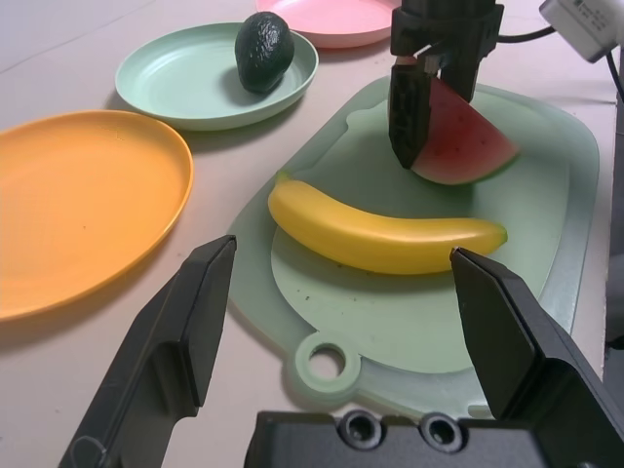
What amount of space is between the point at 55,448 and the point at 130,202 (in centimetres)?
15.5

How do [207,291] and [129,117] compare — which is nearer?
[207,291]

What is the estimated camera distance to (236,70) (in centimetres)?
39.7

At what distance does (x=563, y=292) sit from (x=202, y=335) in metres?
0.21

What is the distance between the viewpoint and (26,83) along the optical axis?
404 millimetres

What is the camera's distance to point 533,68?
1.315 ft

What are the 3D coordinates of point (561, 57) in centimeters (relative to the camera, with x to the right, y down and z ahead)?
(27.3, -19.6, 41.7)

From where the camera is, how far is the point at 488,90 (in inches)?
14.75

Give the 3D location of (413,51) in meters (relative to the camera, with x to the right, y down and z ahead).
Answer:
(0.066, -0.118, 0.245)

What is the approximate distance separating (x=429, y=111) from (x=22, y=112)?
1.233 ft

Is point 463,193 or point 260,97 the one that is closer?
point 463,193

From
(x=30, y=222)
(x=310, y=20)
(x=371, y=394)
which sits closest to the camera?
(x=371, y=394)

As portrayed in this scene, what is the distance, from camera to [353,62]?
1.369 feet

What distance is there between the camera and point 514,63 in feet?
1.35

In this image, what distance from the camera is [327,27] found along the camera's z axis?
46.4 centimetres

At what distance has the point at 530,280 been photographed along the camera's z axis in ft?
0.73

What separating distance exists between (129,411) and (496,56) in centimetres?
48.7

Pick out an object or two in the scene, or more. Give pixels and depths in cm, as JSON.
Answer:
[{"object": "dark green avocado", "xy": [264, 50], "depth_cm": 35.4}]
